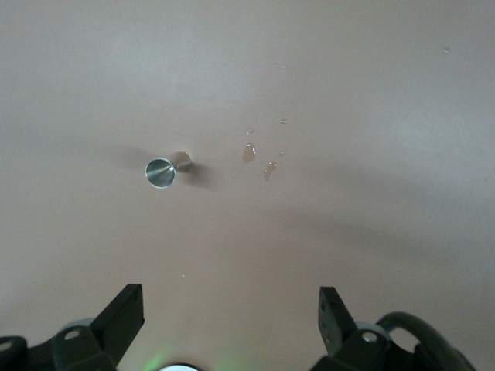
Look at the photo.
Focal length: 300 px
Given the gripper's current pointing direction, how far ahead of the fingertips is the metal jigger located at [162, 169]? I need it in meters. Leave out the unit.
0.327
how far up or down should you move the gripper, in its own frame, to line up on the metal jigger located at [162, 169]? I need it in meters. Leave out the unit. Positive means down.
-0.065
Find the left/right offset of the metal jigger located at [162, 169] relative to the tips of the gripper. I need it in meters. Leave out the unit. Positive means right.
-0.131
